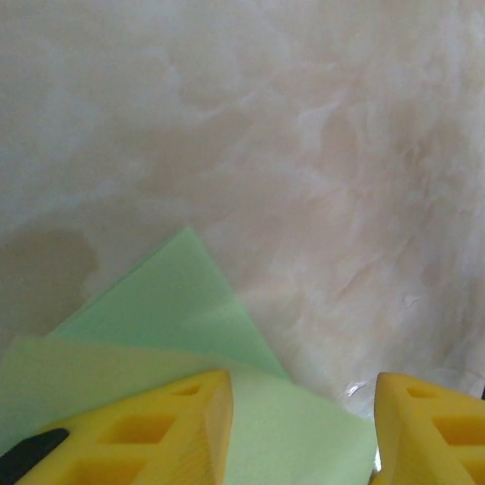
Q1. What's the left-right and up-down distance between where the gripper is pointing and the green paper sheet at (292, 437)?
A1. 0.3cm left, 3.3cm down

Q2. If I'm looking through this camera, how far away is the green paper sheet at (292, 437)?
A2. about 12.0cm

